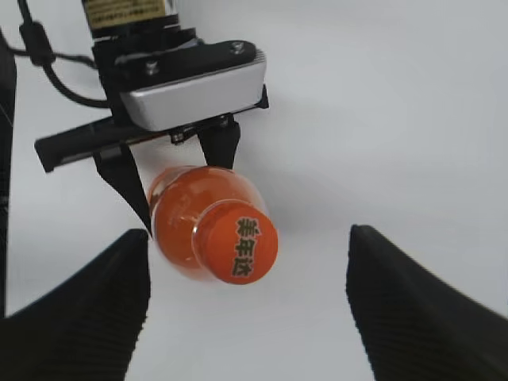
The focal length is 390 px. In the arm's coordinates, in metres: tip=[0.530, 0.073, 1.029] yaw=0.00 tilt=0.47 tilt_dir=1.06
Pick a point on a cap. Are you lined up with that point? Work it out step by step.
Cap: pixel (238, 242)
Spot straight below the gripper: (236, 244)
Error right in the picture ≈ 0.001 m
Error up in the picture ≈ 0.001 m
Picture right, in the arm's axes = (cos(yaw), sin(yaw)) = (cos(0.00), sin(0.00)) = (1.000, 0.000)
Picture up, in the arm's axes = (-sin(yaw), cos(yaw)) = (0.000, 1.000)
Move = error right * picture right + error up * picture up = 0.001 * (1.000, 0.000) + 0.001 * (0.000, 1.000) = (0.001, 0.001) m
Target = tip + move = (0.530, 0.073) + (0.001, 0.001) = (0.531, 0.074) m
Distance to move = sqrt(0.001^2 + 0.001^2) = 0.001 m
Lined up (within 0.02 m)? 0.001 < 0.02, so yes
